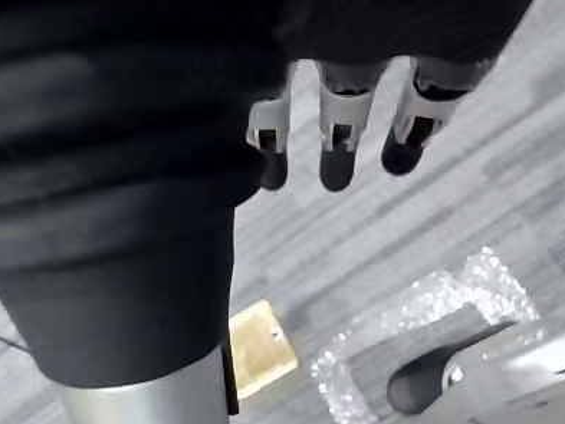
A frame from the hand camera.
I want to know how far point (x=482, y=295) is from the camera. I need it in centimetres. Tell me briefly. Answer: Looking through the camera, point (x=482, y=295) is about 56.7 centimetres away.
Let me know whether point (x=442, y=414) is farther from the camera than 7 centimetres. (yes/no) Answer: Yes.
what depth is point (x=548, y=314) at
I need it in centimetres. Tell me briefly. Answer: The camera is separated from point (x=548, y=314) by 54.1 centimetres.
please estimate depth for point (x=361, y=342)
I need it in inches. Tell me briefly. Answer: Seen from the camera, point (x=361, y=342) lies at a depth of 22.9 inches.
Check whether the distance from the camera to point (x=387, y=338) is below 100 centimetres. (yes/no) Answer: Yes.
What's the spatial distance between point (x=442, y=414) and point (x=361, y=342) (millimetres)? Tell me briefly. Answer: Measured in 3D, the distance from point (x=442, y=414) to point (x=361, y=342) is 424 millimetres.
